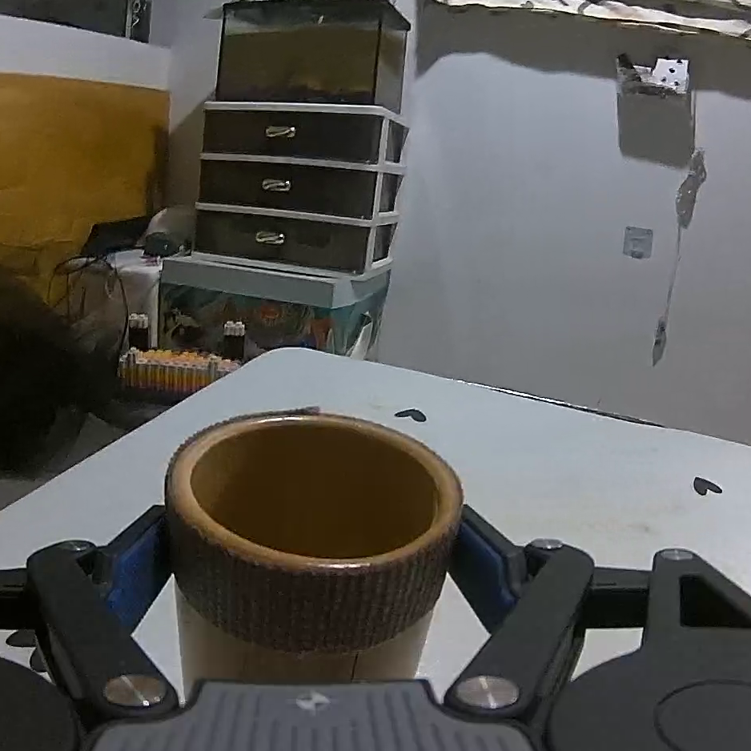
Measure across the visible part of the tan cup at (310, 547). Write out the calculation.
Real size ≈ 5.9 cm
Edge pixels: (172, 555), (453, 539)
Size in pixels = √((453 − 172)² + (555 − 539)²) = 281 px
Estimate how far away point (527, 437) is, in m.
0.45
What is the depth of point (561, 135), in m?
0.95
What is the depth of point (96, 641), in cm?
7.1
